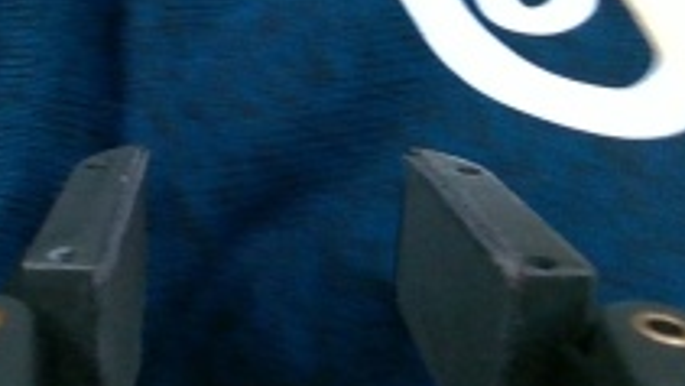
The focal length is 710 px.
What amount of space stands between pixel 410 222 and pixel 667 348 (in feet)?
0.115

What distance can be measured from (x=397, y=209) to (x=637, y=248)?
1.46 inches

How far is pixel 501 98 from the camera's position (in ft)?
0.431

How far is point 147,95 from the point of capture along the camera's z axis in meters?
0.124

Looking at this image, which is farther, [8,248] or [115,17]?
[115,17]

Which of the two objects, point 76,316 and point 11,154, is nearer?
point 76,316

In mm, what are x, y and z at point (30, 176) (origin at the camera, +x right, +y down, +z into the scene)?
(-53, -3, 113)

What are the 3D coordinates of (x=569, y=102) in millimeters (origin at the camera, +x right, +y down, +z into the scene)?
(38, -16, 132)

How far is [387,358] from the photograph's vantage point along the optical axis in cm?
10.9

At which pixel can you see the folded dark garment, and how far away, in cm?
[215,53], 12.8 cm

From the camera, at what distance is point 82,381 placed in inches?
2.71

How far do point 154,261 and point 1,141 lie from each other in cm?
3.4

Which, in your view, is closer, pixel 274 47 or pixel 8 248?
pixel 8 248

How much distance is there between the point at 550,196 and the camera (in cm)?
12.5

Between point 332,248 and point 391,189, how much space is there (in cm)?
1.5

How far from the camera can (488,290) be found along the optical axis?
7.6 cm

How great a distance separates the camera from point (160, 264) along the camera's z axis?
116mm

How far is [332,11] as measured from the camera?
132 millimetres
